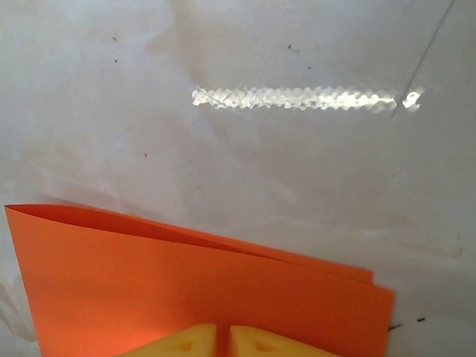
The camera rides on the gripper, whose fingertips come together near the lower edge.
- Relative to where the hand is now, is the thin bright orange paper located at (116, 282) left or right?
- Left.
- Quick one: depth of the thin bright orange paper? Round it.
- 0.10 metres.
